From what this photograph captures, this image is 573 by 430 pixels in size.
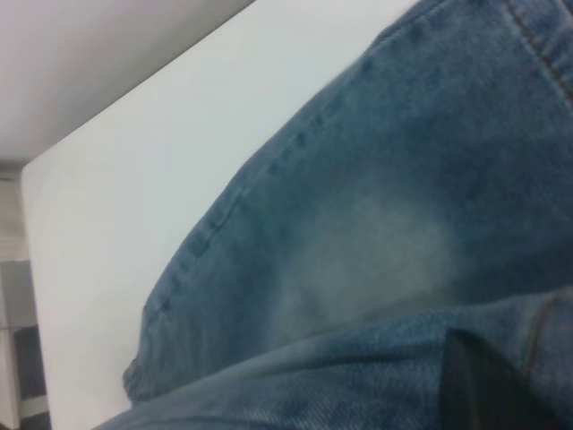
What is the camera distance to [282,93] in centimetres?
35.0

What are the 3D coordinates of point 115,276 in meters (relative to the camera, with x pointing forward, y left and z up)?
(0.565, 0.171, -0.058)

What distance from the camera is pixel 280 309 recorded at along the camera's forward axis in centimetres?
35.0

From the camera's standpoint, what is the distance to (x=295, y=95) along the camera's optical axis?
0.340 meters

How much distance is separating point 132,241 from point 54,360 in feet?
1.044

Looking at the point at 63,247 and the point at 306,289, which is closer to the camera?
the point at 306,289

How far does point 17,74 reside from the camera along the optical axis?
545 mm

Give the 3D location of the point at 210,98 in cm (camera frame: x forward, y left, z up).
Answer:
(41.1, 5.4, 9.2)

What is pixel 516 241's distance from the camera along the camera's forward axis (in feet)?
0.762

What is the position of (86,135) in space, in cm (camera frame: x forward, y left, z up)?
(59.8, 21.3, 9.2)

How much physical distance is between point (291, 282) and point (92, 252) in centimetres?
34.4

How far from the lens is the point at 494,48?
0.772 ft

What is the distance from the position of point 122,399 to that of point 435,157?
17.71 inches

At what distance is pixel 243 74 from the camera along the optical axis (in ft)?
1.243

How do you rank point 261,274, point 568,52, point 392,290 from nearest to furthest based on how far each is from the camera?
1. point 568,52
2. point 392,290
3. point 261,274

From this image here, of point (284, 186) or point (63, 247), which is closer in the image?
point (284, 186)

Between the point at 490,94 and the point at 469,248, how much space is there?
6.8 cm

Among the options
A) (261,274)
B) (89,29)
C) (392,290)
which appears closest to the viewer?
(392,290)

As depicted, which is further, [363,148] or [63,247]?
[63,247]

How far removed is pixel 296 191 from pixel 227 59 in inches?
4.93

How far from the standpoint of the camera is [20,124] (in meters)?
0.669

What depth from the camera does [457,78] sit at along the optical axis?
24.8 cm

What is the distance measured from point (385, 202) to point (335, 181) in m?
0.037
